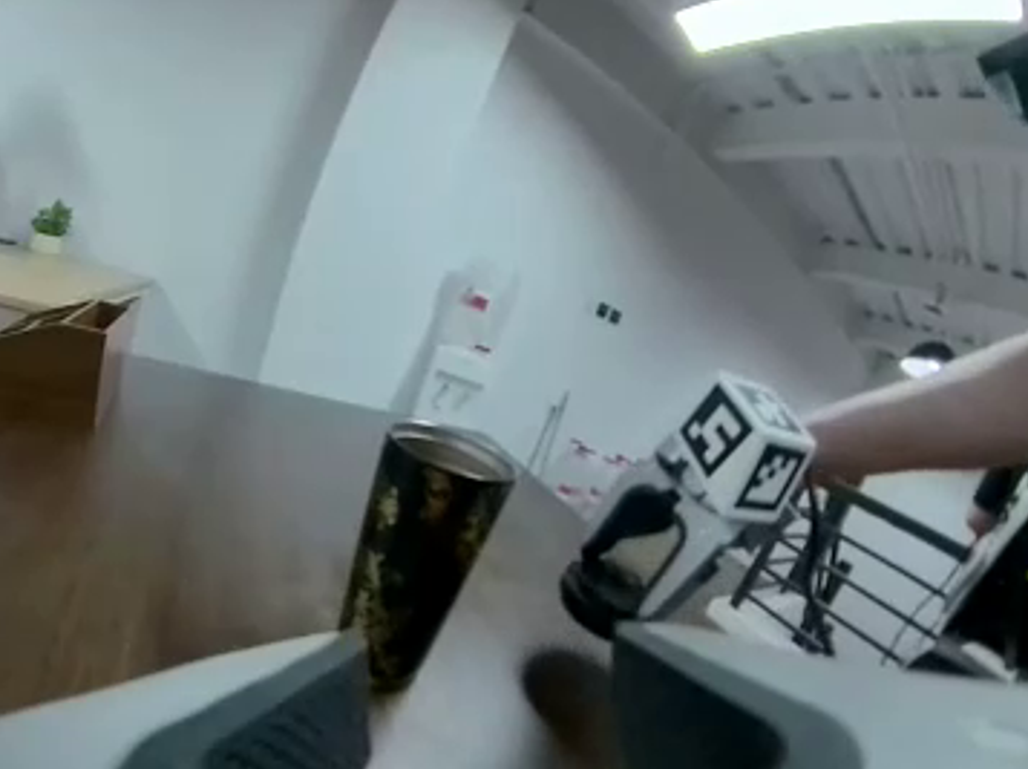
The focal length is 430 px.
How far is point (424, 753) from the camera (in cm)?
22.5
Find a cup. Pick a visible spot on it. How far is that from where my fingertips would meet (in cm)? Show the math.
Where the fingertips would meet: at (498, 618), depth ≈ 11.0 cm
Cup: at (421, 548), depth ≈ 23.5 cm
Forward = object depth - fingertip depth = 23.5 - 11.0 = 12.5 cm
Right of the fingertips ≈ -3.4 cm
Down from the fingertips ≈ 1.9 cm
Distance = √(forward² + right² + down²) = √(12.5² + (-3.4)² + 1.9²) = 13.1 cm
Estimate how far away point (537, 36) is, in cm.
175.6
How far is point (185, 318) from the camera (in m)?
1.671
